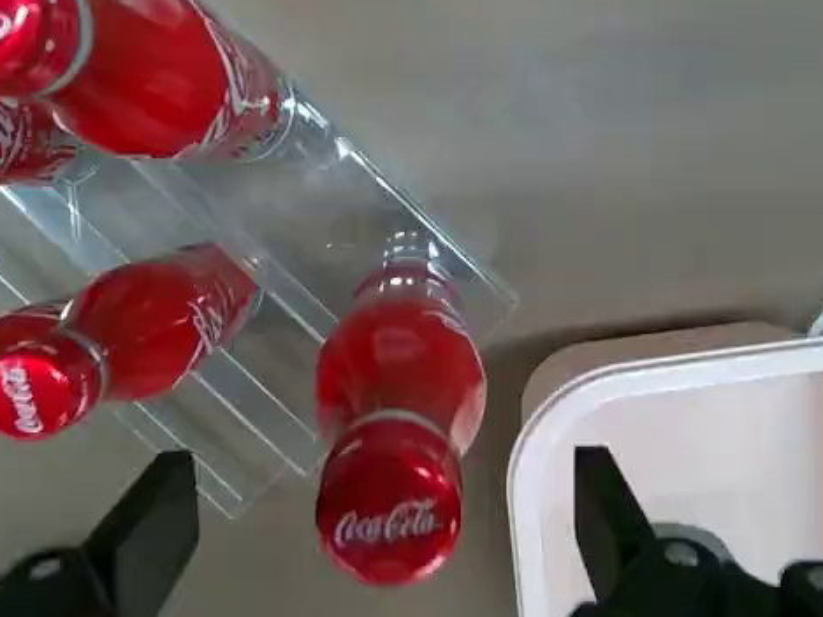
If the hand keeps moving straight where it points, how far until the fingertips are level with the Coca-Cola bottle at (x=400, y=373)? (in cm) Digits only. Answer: 1.7
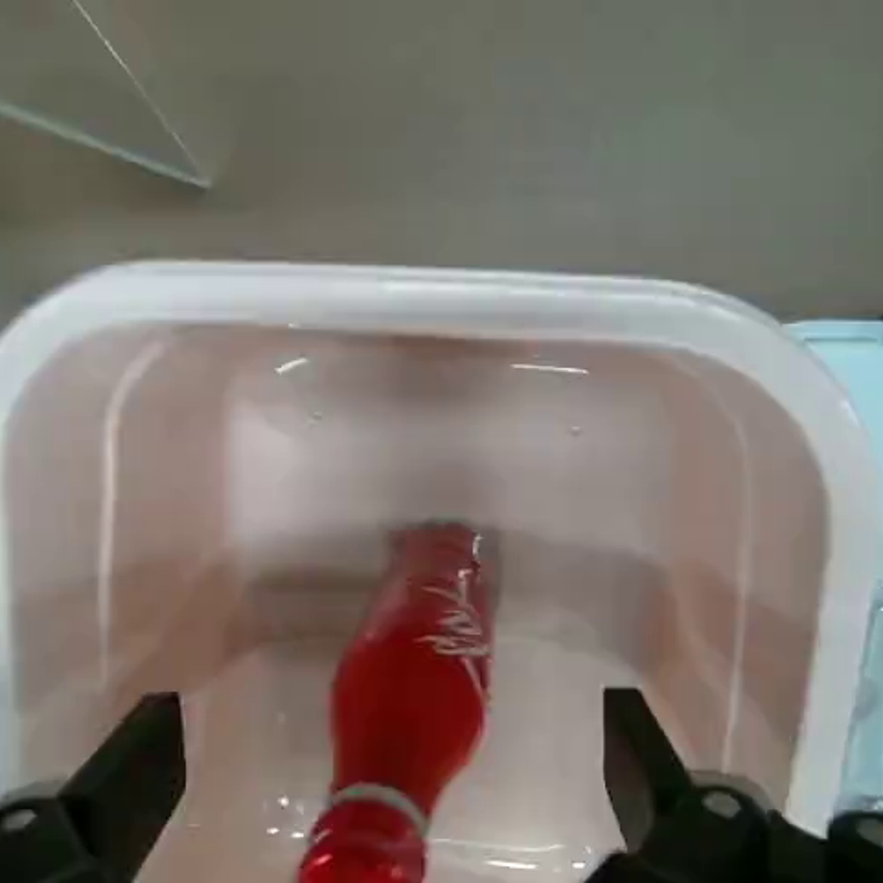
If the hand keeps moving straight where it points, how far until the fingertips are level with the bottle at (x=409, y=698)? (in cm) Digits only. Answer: 4.5
